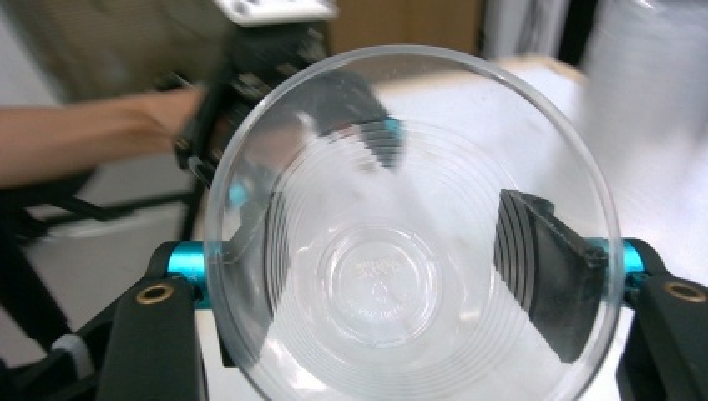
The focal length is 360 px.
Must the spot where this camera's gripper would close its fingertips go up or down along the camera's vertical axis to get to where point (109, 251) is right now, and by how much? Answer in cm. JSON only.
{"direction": "down", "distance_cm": 18.7}

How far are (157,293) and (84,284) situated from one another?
1.487 metres

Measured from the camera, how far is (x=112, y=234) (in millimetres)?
1432

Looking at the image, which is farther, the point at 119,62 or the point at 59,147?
the point at 119,62

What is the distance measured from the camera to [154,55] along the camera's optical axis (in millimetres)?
2164

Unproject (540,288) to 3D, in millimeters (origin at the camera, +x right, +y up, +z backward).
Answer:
(45, -22, -88)

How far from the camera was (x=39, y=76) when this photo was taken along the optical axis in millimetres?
2073

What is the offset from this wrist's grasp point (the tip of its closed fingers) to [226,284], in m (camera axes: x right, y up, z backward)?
(-0.037, -0.012, 0.032)

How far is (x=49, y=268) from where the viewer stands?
51.66 inches

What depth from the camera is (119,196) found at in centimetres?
162.4

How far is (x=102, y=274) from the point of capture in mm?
1260

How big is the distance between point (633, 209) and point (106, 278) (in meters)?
1.464

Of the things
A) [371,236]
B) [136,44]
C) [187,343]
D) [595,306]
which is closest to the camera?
[187,343]

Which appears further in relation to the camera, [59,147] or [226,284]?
[59,147]

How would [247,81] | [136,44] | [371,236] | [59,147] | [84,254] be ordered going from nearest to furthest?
1. [371,236]
2. [247,81]
3. [59,147]
4. [84,254]
5. [136,44]

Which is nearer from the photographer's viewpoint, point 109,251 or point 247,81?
point 247,81

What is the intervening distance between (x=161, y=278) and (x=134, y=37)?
8.348 feet

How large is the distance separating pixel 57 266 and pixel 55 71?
1.405 metres

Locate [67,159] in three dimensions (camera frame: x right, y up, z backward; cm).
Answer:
(-26.0, 3.7, -32.8)

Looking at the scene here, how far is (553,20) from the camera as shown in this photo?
1.240 m

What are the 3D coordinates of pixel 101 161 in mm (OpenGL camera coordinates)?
(-235, 36, -335)

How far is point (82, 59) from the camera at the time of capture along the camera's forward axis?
209.0cm

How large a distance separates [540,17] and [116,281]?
1685 mm

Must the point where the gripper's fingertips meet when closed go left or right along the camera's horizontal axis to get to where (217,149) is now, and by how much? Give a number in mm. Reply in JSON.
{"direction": "left", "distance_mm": 95}

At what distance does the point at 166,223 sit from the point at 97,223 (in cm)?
31.3

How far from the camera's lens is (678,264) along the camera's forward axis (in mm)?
255

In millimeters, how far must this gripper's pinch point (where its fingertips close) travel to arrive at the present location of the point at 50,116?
360
